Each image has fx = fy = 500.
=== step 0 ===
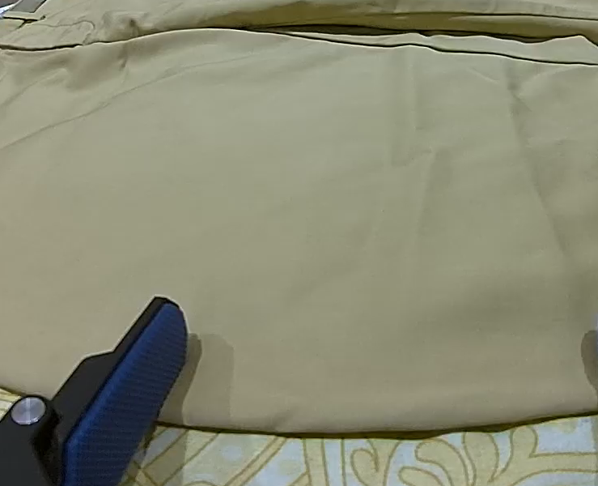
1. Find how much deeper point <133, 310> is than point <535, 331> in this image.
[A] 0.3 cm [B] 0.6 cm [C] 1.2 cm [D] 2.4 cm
D
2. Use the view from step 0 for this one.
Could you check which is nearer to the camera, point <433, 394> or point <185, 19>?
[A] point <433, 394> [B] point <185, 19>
A
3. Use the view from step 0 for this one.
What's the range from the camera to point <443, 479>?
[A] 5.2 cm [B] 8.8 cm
B
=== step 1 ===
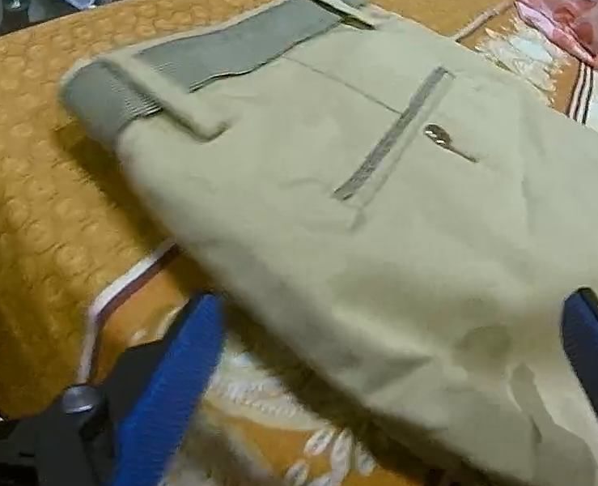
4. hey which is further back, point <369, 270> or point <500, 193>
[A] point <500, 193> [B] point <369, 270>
A
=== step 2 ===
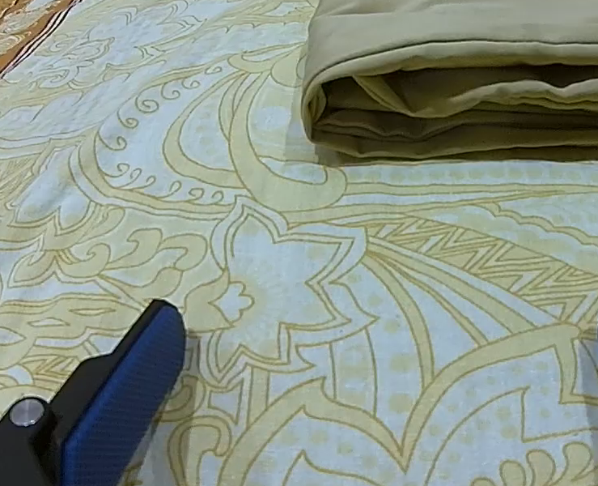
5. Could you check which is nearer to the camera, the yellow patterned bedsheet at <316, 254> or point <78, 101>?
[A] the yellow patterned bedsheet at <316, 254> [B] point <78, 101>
A
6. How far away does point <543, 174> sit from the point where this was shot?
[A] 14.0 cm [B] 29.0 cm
A
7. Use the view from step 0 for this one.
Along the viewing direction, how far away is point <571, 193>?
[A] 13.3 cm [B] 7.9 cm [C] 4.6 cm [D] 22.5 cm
A
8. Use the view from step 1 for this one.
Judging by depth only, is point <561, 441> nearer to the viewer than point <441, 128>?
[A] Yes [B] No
A
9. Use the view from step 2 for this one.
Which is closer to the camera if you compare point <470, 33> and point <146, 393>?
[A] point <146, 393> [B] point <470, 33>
A
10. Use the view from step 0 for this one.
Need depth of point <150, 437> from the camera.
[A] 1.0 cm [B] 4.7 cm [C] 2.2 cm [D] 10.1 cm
D
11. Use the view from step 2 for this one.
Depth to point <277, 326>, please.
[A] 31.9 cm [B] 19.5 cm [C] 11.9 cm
C
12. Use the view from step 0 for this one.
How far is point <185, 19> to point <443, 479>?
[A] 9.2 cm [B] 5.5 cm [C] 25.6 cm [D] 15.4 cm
C
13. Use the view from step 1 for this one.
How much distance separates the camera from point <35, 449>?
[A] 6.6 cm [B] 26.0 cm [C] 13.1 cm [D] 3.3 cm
A
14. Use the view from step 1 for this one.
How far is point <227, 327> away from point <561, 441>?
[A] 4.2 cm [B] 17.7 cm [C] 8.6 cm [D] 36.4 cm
C
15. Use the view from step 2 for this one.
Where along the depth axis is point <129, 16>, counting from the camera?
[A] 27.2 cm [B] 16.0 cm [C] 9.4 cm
A
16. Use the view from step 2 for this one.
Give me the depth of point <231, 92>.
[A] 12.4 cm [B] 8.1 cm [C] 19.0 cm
C
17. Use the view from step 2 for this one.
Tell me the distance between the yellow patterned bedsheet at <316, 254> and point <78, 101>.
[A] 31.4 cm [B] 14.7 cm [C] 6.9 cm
B
